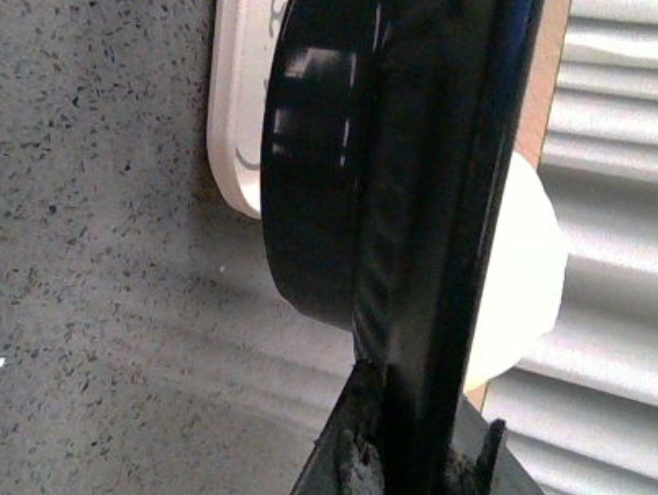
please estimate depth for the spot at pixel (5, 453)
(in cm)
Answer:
Around 15.8 cm
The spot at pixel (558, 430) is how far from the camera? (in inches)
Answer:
Around 22.5 in
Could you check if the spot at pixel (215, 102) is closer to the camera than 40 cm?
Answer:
Yes
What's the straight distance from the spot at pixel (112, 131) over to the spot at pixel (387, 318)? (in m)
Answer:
Around 0.114 m
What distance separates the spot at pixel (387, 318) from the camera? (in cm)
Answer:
Around 8.2 cm
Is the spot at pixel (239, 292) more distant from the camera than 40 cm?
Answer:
No
